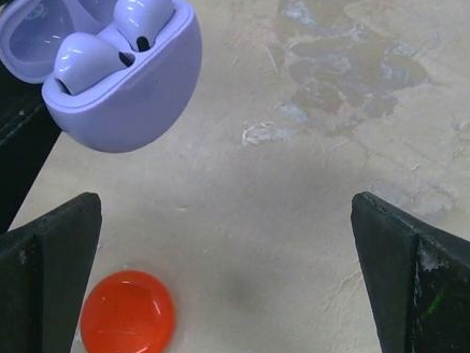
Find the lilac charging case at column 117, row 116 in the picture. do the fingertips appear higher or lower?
Lower.
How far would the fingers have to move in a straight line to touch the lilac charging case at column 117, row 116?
5.6 centimeters.
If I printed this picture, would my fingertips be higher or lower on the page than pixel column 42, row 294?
Higher.
